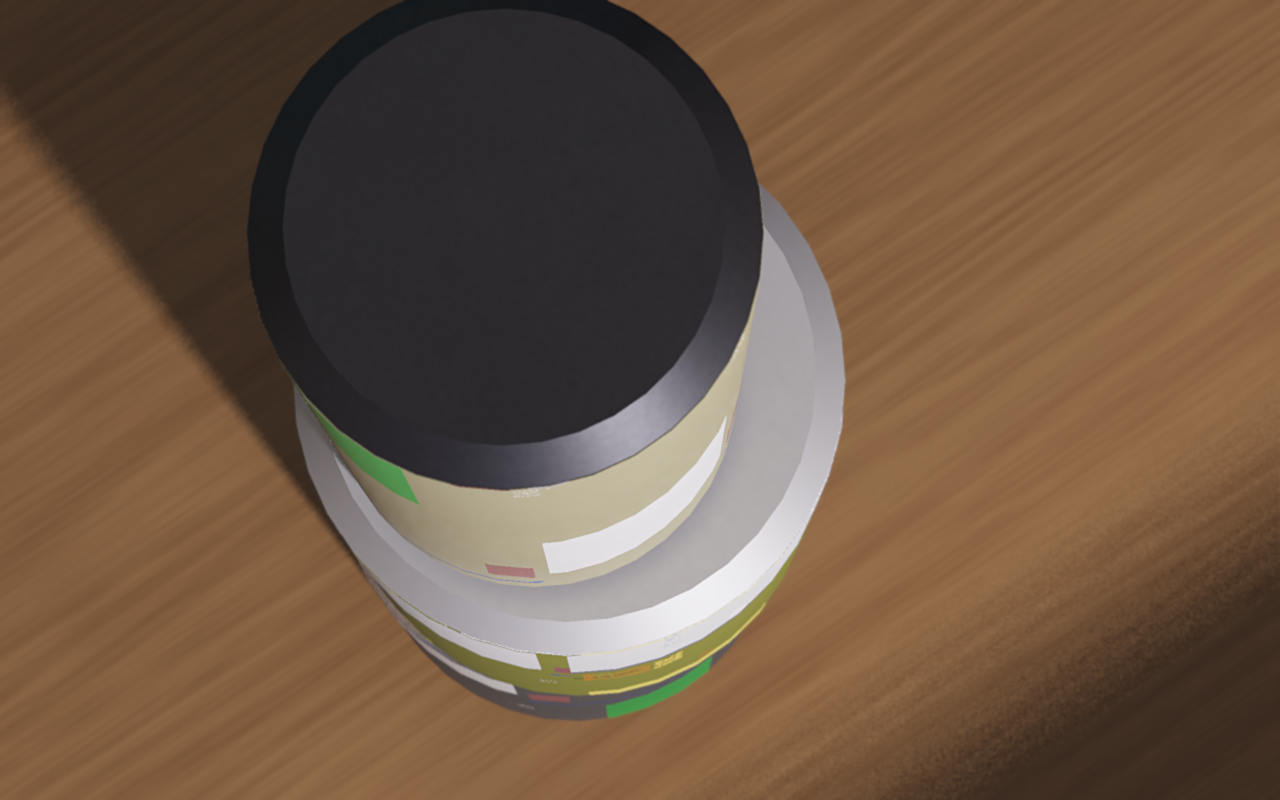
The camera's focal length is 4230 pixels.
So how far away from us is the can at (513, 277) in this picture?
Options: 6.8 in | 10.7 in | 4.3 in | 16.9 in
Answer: 16.9 in
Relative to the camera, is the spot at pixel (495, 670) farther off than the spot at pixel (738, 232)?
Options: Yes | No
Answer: Yes
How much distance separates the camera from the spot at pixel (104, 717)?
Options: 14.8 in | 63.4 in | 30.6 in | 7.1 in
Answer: 30.6 in
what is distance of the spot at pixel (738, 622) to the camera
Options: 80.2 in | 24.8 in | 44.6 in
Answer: 24.8 in
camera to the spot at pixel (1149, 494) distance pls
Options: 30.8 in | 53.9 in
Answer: 30.8 in
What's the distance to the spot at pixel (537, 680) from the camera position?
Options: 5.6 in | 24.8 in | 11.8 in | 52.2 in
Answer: 24.8 in
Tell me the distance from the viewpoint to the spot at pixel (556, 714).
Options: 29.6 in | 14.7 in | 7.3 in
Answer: 29.6 in
